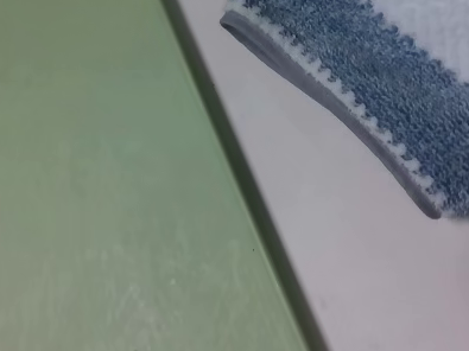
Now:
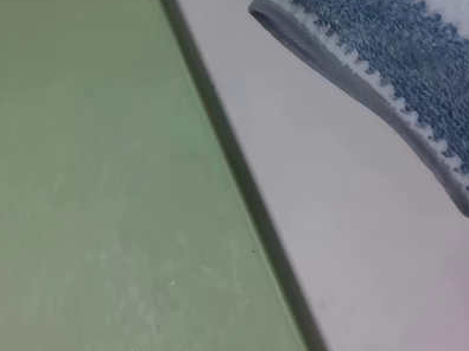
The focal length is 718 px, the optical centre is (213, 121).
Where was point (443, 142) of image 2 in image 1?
[402, 146]
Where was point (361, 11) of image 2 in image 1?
[325, 23]
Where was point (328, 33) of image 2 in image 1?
[293, 43]
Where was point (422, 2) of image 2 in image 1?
[379, 15]
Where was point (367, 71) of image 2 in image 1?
[329, 79]
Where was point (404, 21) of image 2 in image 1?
[364, 33]
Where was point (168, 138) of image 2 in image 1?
[145, 147]
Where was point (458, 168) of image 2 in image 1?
[417, 171]
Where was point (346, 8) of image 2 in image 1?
[310, 21]
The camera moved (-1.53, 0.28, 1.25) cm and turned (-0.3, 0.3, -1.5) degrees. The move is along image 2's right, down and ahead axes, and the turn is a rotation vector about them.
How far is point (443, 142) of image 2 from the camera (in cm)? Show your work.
In image 1: (402, 146)
Lens distortion: small
Corrected for the turn = (402, 146) rotated by (0.3, -0.3, 1.5) degrees = (397, 147)
Disparity in x = 397 - 443 = -46 px
Pixels from centre = 397 - 213 = 184 px
Depth = (focal length * move right - pixels from centre * move ahead) / disparity = (718 * (-1.53) - 184 * 1.25) / (-46) = (-1098.54 - 230) / (-46) = -1328.54 / (-46) = 28.9 cm
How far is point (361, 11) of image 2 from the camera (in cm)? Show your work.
In image 1: (325, 23)
Lens distortion: small
Corrected for the turn = (325, 23) rotated by (0.3, -0.3, 1.5) degrees = (324, 22)
Disparity in x = 324 - 361 = -37 px
Pixels from centre = 324 - 213 = 111 px
Depth = (focal length * move right - pixels from centre * move ahead) / disparity = (718 * (-1.53) - 111 * 1.25) / (-37) = (-1098.54 - 138.75) / (-37) = -1237.29 / (-37) = 33.4 cm
